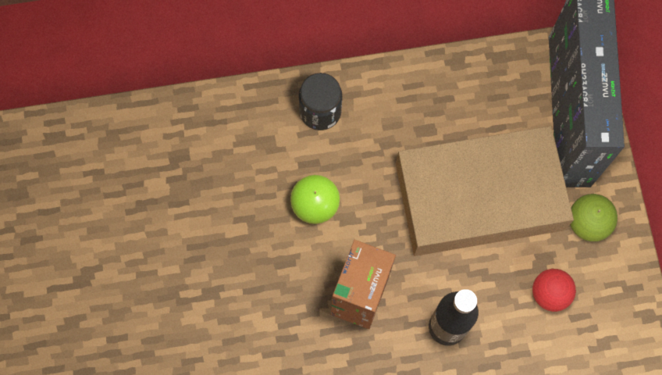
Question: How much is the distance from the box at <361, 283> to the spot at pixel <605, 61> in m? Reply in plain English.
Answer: They're about 0.49 m apart.

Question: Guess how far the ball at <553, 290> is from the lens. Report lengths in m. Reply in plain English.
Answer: I'd say 1.81 m.

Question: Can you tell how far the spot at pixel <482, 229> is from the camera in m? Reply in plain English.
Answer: Depth: 1.83 m.

